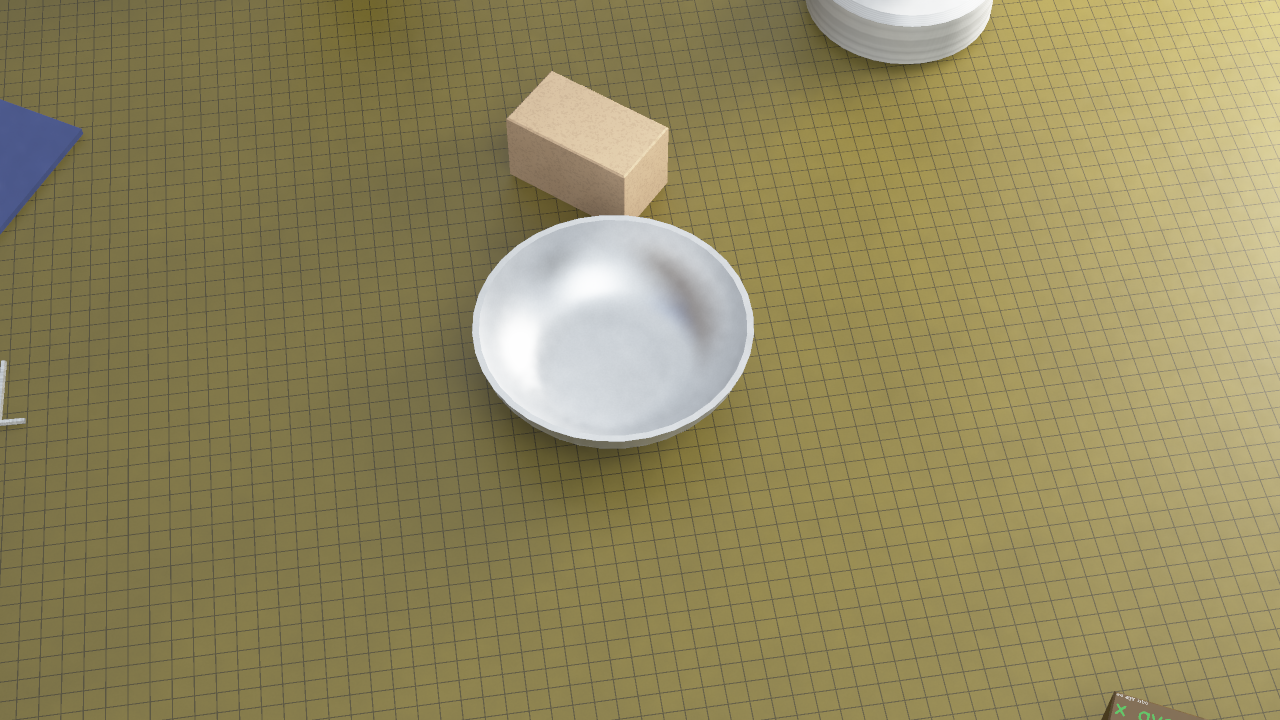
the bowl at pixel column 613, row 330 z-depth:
35.8 inches
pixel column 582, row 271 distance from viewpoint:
36.1 inches
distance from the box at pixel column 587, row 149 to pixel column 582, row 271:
2.3 inches
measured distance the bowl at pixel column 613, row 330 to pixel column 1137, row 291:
9.9 inches
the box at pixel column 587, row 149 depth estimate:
36.4 inches
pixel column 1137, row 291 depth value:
36.6 inches
